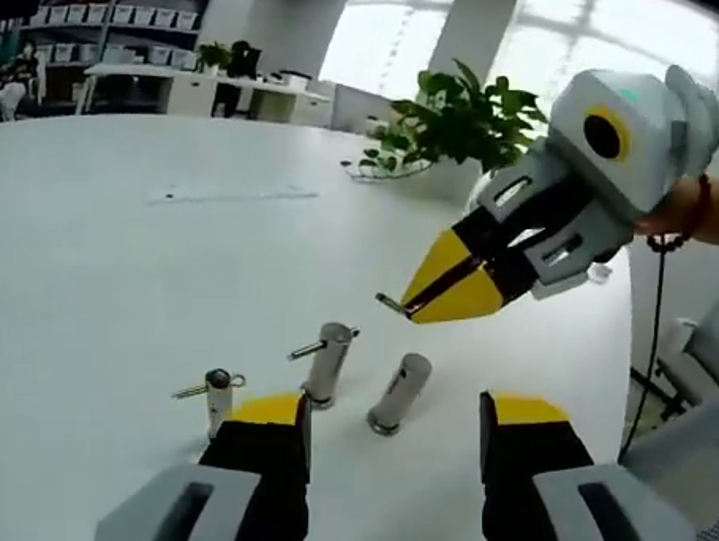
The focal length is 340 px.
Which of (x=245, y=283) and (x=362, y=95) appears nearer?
(x=245, y=283)

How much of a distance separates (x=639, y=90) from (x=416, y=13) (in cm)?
382.0

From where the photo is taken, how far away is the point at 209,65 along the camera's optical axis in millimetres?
2535

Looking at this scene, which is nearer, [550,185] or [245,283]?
[550,185]

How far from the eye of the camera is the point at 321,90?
12.230 ft

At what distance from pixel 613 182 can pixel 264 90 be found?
154.13 inches

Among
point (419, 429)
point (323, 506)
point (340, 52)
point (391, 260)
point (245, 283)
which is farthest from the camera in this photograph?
point (340, 52)

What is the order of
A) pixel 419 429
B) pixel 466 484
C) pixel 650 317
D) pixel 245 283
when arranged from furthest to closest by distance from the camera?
pixel 650 317, pixel 245 283, pixel 419 429, pixel 466 484

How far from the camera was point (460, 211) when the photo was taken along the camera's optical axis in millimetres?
787

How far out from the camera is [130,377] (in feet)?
0.596

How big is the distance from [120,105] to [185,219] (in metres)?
3.699

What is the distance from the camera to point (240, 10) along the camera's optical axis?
3752mm

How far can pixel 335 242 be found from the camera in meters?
0.439

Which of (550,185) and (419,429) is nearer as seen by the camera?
(550,185)

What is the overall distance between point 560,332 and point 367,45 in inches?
158.89

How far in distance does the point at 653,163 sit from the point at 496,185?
89mm

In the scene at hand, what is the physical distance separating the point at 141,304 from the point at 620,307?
0.832 m

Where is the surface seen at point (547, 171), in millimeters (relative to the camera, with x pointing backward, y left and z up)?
(-161, -105, 55)

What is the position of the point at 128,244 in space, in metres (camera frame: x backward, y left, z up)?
(-0.293, 0.245, 0.023)

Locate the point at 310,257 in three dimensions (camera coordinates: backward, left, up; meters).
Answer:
(-0.390, 0.057, 0.015)

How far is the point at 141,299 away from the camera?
24.2cm

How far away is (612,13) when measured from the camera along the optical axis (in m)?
1.389

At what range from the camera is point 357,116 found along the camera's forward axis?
5.488 ft
